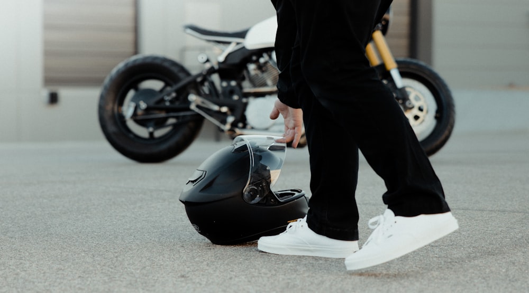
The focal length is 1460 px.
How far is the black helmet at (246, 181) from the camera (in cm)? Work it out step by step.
Edges: (178, 199), (285, 155)
Real span: about 25.6 cm
Apparent span = sqrt((285 - 178)^2 + (199 - 155)^2) = 116 px
Depth = focal length * real span / apparent span = 1460 * 25.6 / 116 = 322.2 cm
